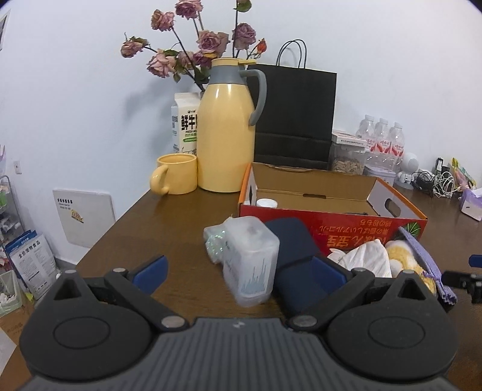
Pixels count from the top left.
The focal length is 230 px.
Someone directly behind the camera, looking where it looks, wants to face the cardboard box at (360, 219). Should they turn right or left?

right

Which side of centre, right or left, is the only one the part of the cardboard box at (360, 219) is absent from?

left

